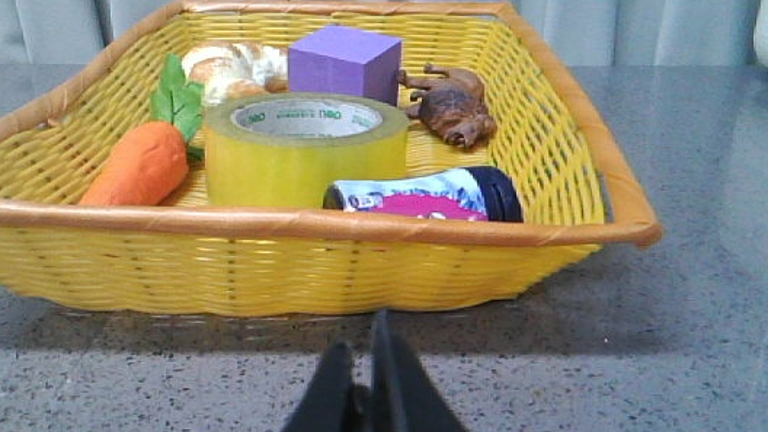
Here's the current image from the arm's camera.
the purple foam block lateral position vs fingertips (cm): 1.3 to the left
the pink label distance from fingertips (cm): 18.4
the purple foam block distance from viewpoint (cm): 46.5
